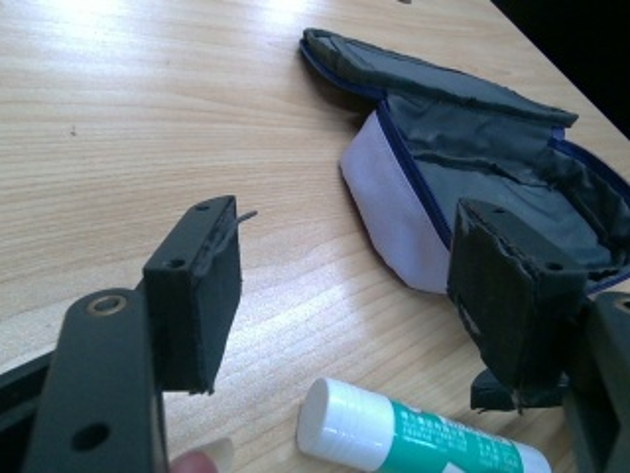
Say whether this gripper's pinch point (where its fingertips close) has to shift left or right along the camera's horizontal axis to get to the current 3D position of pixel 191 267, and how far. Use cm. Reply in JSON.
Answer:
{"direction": "left", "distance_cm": 2.8}

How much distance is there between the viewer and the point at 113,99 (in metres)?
0.209

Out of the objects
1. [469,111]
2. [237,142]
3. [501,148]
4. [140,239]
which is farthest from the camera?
[501,148]

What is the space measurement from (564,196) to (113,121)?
325 millimetres

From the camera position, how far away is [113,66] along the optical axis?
22.2 centimetres

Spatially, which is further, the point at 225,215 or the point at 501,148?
the point at 501,148

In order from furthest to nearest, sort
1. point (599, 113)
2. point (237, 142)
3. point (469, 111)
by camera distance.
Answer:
point (599, 113)
point (469, 111)
point (237, 142)

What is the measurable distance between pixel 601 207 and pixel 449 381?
0.221 meters

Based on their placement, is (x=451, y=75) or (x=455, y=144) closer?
(x=455, y=144)

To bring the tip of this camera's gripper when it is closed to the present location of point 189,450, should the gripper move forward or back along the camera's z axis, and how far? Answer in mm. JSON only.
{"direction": "forward", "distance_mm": 25}

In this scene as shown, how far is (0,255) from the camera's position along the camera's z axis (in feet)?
0.481

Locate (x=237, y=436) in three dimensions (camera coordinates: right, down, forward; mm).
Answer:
(-27, 68, 145)

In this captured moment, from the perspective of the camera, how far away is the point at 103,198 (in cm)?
17.6

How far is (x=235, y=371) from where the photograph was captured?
0.158 m

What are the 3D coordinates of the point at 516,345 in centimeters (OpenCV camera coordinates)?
(3.8, 2.1, 8.0)

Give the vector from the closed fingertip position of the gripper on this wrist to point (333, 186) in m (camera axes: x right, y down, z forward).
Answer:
(0.005, -0.024, 0.133)

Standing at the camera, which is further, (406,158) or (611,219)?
(611,219)

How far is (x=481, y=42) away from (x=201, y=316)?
54.0cm

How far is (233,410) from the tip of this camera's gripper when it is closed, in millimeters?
85

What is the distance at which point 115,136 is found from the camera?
7.72 inches

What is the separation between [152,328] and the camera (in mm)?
78

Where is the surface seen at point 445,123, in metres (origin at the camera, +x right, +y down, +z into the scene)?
(0.089, -0.077, 0.290)

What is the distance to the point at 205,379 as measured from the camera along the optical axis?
0.271ft

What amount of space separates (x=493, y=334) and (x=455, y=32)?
48.9cm

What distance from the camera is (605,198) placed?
32.2cm

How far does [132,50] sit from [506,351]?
0.240 meters

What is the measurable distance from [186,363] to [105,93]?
17.7cm
